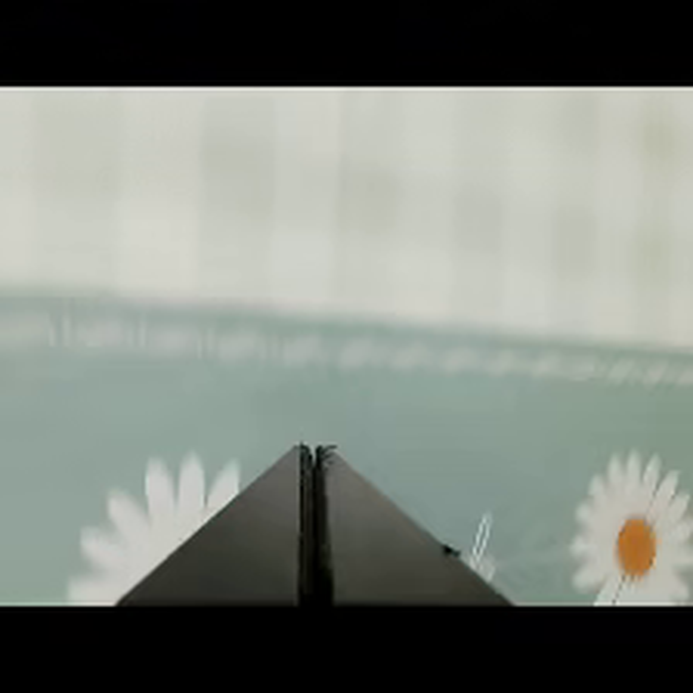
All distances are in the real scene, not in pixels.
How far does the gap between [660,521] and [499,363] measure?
17.6 centimetres

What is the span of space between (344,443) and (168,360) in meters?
0.107

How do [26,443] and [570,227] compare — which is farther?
[570,227]

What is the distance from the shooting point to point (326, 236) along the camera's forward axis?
0.397m

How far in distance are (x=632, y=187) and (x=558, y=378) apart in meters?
0.148

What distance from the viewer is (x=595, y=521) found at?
19.07 inches

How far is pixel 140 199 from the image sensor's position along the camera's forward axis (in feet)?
1.148

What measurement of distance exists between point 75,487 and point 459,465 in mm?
216

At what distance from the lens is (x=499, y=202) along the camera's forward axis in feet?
1.484

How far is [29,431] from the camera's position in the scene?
32.9 centimetres

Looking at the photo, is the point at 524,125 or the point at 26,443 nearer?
the point at 26,443

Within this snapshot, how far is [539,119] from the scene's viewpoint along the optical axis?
46.9 centimetres

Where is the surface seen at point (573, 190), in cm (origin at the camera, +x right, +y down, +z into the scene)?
(16.2, -10.9, 48.1)

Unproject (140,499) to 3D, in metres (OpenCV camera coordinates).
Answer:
(-0.086, 0.067, 0.351)

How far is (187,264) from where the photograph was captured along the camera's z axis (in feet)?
1.183

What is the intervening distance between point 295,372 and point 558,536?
210mm

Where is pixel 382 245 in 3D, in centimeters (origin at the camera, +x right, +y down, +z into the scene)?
(3.3, -6.2, 41.3)

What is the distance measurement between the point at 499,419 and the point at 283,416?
14.4cm

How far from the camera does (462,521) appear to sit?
0.436m

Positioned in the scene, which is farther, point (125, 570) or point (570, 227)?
point (570, 227)

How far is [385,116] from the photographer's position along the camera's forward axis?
1.365 feet
